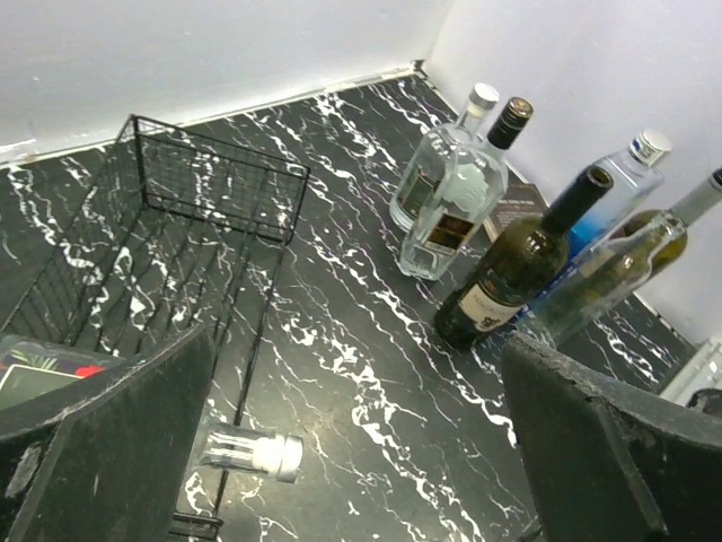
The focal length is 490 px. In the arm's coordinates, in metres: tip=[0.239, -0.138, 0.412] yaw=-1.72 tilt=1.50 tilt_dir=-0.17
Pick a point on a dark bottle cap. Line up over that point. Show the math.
Dark bottle cap: pixel (592, 183)
Going straight down, the gripper lands at: (230, 528)
Gap right in the image ≈ 0.255 m
Gap up in the image ≈ 0.248 m
Image right, in the arm's axes = (cos(yaw), sin(yaw)) = (cos(-1.72), sin(-1.72)) = (-0.149, -0.989)
Image up, in the arm's axes = (-sin(yaw), cos(yaw)) = (0.989, -0.149)
Move = gap right × image right + gap up × image up = 0.255 × (-0.149, -0.989) + 0.248 × (0.989, -0.149) = (0.207, -0.289) m
Goal = tip + move = (0.239, -0.138) + (0.207, -0.289) = (0.446, -0.427) m
Length of the move = √(0.207² + (-0.289)²) = 0.355 m
Lined up already (within 0.02 m)? 0.355 ≥ 0.02, so no
